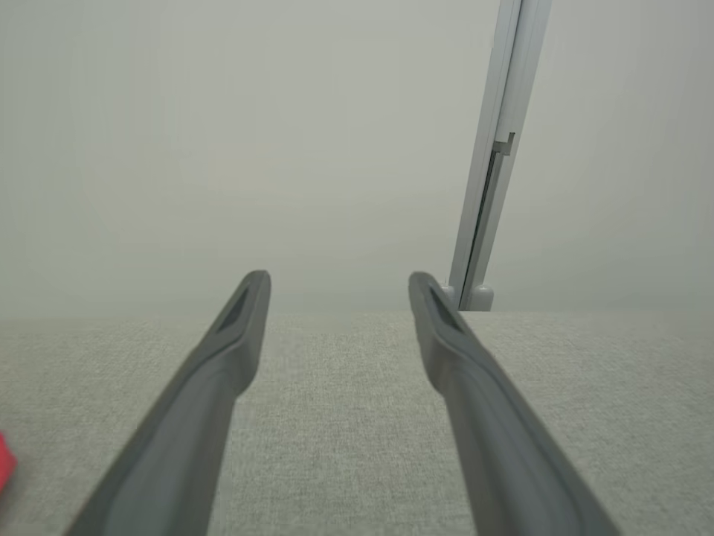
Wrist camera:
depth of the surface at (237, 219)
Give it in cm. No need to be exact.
approximately 56 cm
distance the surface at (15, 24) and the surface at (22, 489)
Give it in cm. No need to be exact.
approximately 56 cm
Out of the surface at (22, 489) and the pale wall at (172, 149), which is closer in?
the surface at (22, 489)
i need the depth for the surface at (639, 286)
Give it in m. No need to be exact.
approximately 0.68 m
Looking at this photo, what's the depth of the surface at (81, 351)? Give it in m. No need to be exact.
approximately 0.27 m
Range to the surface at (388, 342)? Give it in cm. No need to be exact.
approximately 30 cm
